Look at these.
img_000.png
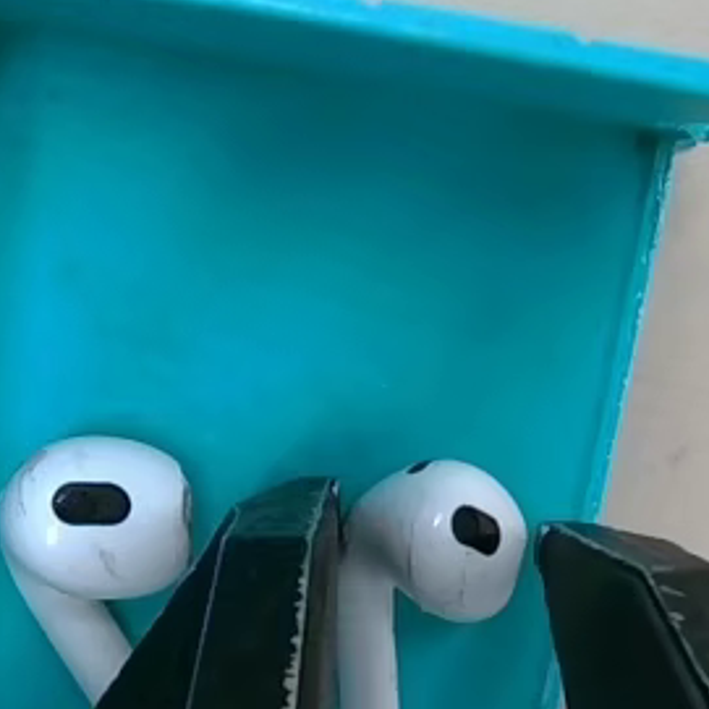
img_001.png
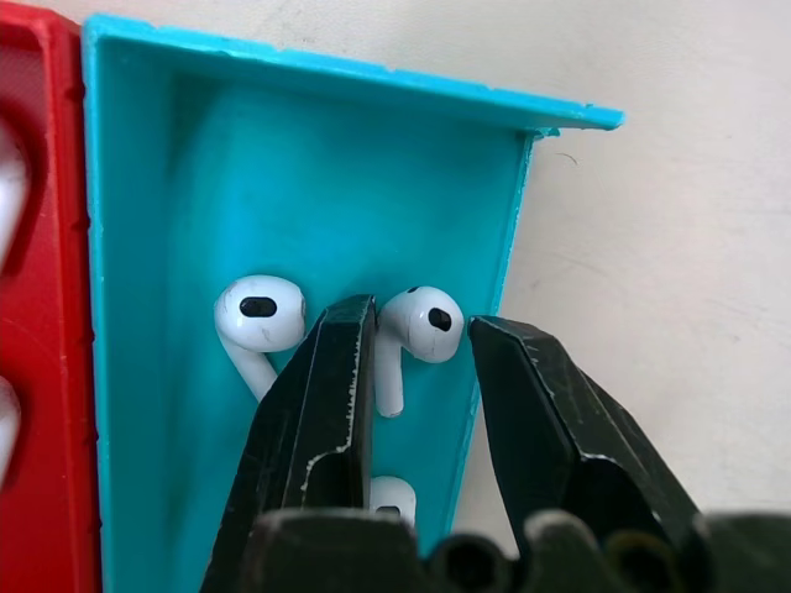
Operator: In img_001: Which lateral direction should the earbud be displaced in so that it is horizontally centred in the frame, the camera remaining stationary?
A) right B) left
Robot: A
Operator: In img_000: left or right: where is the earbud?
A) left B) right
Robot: A
